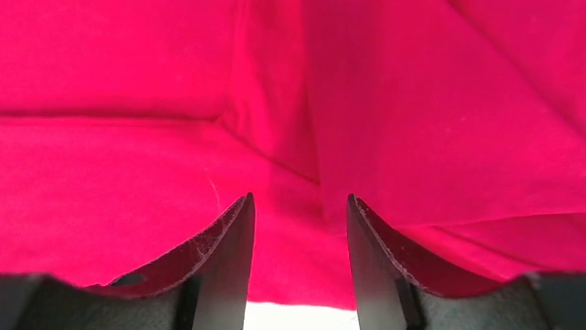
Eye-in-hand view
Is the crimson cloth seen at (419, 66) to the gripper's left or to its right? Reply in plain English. To grasp the crimson cloth, the jaws have to slide right.
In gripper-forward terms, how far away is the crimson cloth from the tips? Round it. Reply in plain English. Projected onto the approach axis, the distance from the fingertips to the crimson cloth comes to 0.05 meters.
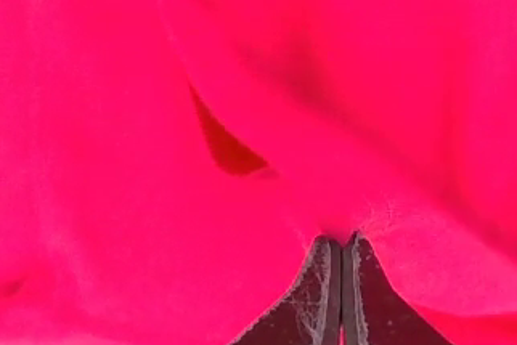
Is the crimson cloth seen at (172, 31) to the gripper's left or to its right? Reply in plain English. To grasp the crimson cloth seen at (172, 31), the jaws have to slide left.
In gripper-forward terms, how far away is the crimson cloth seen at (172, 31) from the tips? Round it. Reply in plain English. Projected onto the approach axis, the distance from the fingertips to the crimson cloth seen at (172, 31) comes to 0.08 meters.
